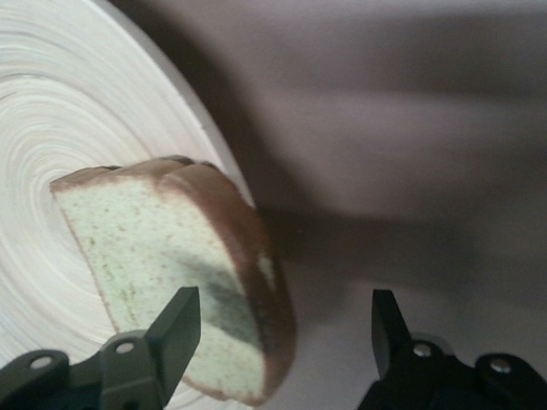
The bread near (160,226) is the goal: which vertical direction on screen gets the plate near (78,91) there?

down

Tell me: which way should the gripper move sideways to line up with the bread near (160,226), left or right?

left

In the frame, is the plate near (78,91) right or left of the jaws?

left

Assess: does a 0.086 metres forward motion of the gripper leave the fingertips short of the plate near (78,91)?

no

